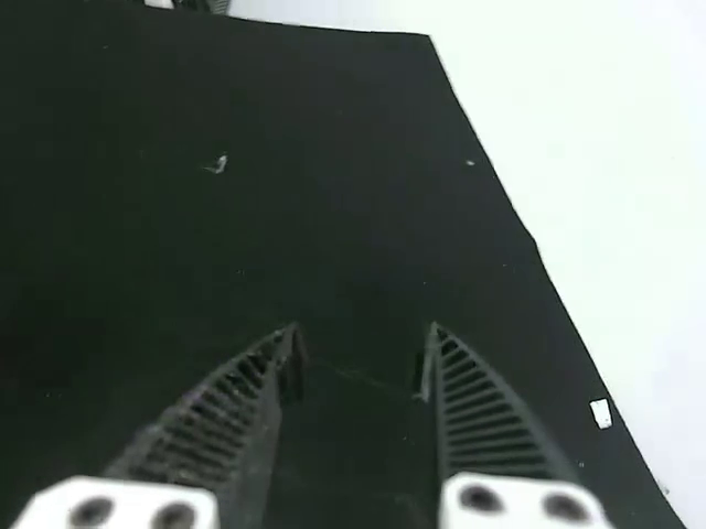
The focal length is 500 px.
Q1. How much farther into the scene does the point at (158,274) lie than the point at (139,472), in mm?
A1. approximately 215 millimetres

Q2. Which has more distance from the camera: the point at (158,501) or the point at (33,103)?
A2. the point at (33,103)

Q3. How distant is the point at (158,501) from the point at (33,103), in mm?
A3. approximately 333 millimetres

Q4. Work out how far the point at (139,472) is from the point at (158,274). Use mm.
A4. approximately 230 millimetres

